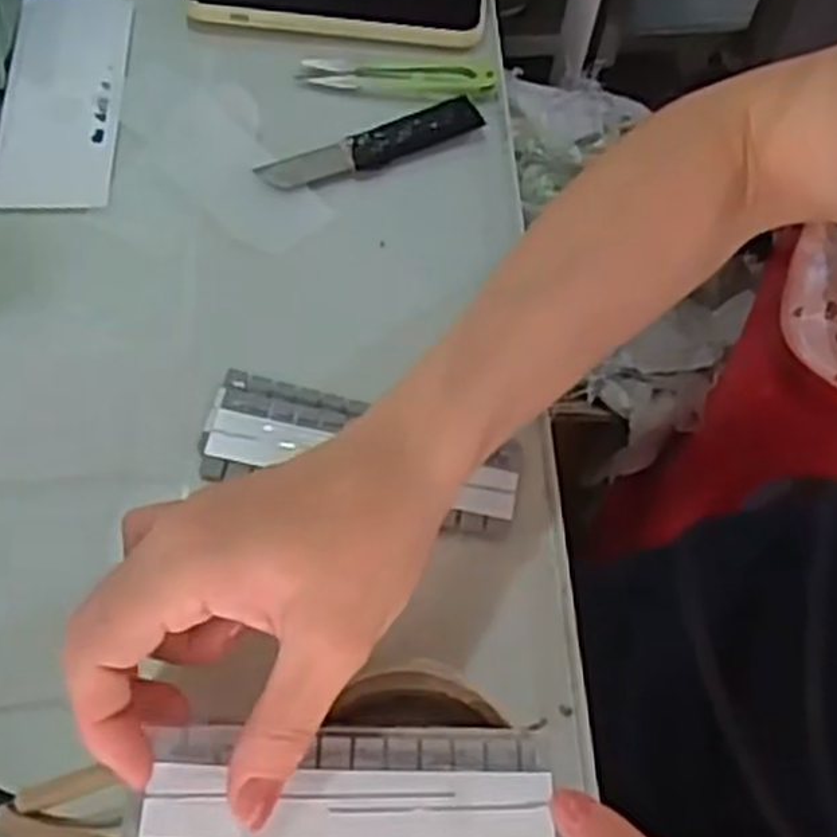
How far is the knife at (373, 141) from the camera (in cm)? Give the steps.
Opposite edges: (269, 186), (480, 111)
Actual size across the view ≈ 11.1 cm
Size in pixels = √((480 − 269)² + (186 − 111)²) = 224 px
Focal length ≈ 1040 px
Distance = focal length × actual size / size in pixels = 1040 × 11.1 / 224 = 51.5 cm
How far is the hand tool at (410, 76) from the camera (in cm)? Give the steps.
Opposite edges: (300, 79), (497, 79)
Actual size across the view ≈ 10.3 cm
Size in pixels = 497 − 300 = 197 px
Distance = focal length × actual size / size in pixels = 1040 × 10.3 / 197 = 54.4 cm
